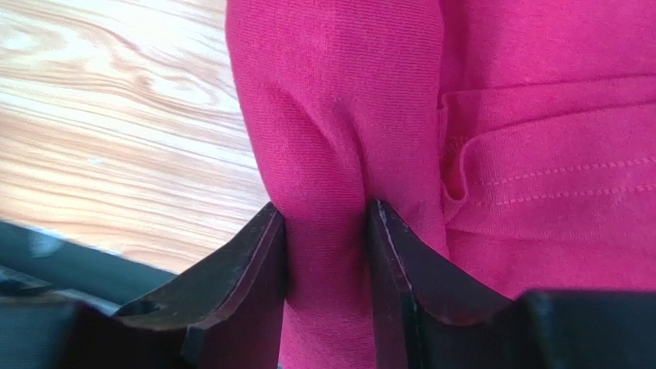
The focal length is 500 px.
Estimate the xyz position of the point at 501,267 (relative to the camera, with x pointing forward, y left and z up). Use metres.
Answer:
(0.159, -0.055, -0.026)

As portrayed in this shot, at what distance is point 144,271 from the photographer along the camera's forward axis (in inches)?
8.27

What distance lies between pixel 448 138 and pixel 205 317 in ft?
0.339

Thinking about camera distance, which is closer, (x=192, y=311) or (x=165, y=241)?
(x=192, y=311)

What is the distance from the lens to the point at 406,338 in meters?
0.068

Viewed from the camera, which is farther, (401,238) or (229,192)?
(229,192)

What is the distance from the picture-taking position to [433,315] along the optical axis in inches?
2.61

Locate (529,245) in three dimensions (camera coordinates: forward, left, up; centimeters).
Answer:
(15.4, -6.3, -1.9)

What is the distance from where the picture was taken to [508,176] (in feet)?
0.479

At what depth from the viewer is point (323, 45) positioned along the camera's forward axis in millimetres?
120

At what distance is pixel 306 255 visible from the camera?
0.430 ft

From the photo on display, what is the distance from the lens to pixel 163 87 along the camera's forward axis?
183 millimetres

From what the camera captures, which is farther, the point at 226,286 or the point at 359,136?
the point at 359,136

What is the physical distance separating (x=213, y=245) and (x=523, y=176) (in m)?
0.116

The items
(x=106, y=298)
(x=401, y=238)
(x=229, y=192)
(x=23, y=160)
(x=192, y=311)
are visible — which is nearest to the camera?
(x=192, y=311)

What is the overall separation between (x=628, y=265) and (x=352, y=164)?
91mm

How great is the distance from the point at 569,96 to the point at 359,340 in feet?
0.301

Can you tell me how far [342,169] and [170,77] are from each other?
9.1 centimetres

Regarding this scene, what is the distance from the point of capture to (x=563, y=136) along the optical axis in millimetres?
141

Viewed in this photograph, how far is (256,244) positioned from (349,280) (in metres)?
0.037

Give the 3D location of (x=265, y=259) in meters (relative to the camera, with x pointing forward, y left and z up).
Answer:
(0.101, 0.013, -0.015)

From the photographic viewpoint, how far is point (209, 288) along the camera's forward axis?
84 millimetres

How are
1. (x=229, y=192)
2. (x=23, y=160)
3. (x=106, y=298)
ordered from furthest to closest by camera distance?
(x=106, y=298), (x=23, y=160), (x=229, y=192)
